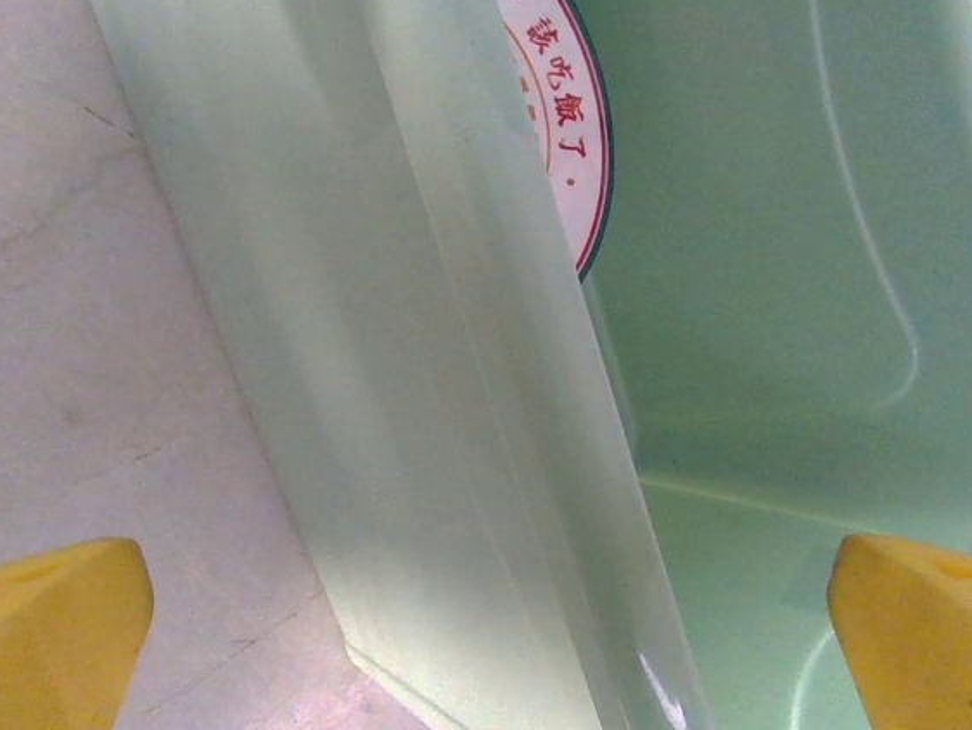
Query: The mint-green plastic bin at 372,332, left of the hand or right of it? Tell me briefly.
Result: The mint-green plastic bin at 372,332 is positioned to the gripper's left.
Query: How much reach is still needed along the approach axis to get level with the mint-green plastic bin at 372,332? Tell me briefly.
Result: The axial distance from the jaws to the mint-green plastic bin at 372,332 is 5.9 cm.
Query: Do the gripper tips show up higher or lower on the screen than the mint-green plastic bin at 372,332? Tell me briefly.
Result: In the photo, the gripper tips appear lower than the mint-green plastic bin at 372,332.
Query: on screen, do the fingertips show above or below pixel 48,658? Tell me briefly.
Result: The fingertips appear above pixel 48,658 in the camera image.
